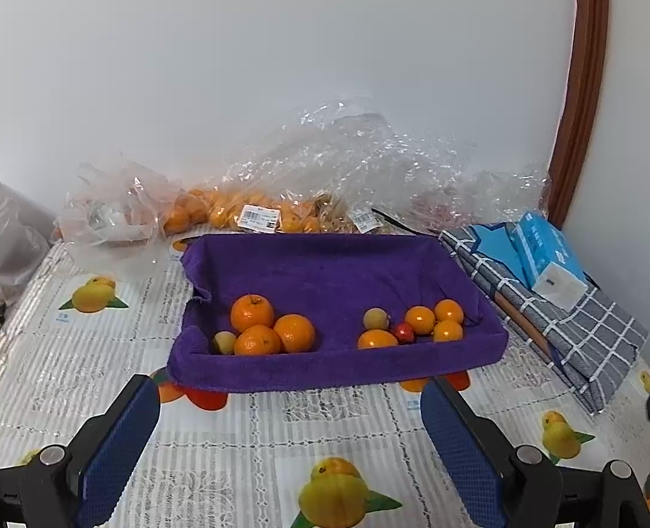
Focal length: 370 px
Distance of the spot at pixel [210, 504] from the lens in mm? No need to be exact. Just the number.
211
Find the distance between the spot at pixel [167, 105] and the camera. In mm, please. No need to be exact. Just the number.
508
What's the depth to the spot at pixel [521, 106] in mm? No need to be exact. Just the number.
615
